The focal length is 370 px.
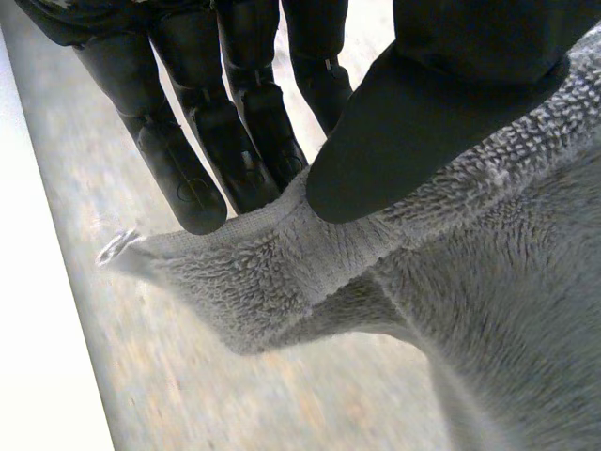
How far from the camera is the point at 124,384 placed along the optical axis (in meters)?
0.55

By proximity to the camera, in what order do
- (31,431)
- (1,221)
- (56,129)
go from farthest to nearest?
(56,129)
(1,221)
(31,431)

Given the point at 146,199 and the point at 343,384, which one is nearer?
the point at 343,384

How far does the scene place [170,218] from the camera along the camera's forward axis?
2.152 ft

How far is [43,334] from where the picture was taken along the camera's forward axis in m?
0.55

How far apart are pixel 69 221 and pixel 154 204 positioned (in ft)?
0.56

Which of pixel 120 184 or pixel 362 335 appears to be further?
pixel 120 184

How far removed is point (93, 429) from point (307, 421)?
301mm

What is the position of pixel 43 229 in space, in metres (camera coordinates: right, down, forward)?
(-0.467, 0.002, 0.662)

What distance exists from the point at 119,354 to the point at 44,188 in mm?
390

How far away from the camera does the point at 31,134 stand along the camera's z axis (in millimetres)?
790

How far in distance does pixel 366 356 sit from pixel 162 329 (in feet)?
1.03

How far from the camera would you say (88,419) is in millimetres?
516

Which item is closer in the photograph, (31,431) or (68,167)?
(31,431)

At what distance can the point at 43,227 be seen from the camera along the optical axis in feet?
2.18

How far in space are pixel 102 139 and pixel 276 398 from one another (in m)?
0.61

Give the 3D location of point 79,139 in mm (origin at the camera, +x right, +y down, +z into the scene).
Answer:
(-464, -187, 765)

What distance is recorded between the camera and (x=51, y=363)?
0.53 metres

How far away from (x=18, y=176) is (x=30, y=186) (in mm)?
27

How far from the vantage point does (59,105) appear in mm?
814

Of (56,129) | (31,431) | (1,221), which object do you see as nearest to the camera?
(31,431)

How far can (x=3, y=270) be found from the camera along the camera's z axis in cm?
55.7

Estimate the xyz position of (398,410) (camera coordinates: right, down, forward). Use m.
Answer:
(0.129, 0.240, 0.485)
